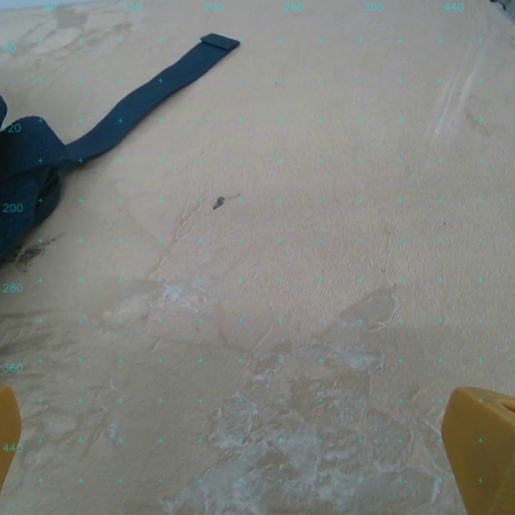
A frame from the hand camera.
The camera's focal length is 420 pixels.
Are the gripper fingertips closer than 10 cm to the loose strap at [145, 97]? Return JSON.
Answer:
{"estimate": false}
